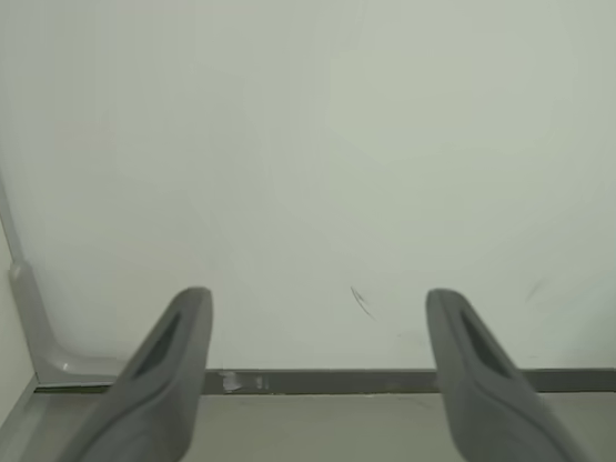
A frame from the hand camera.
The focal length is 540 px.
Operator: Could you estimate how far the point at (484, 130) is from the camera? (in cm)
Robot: Approx. 72.2 centimetres
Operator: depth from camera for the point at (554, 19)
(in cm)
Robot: Approx. 65.9 centimetres
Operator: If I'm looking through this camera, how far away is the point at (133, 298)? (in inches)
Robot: Approx. 32.9 inches
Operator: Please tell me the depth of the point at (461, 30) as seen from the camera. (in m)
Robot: Approx. 0.673 metres
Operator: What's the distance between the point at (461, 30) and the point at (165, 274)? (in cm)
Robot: Approx. 53.0 centimetres
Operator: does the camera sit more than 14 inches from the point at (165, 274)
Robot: Yes
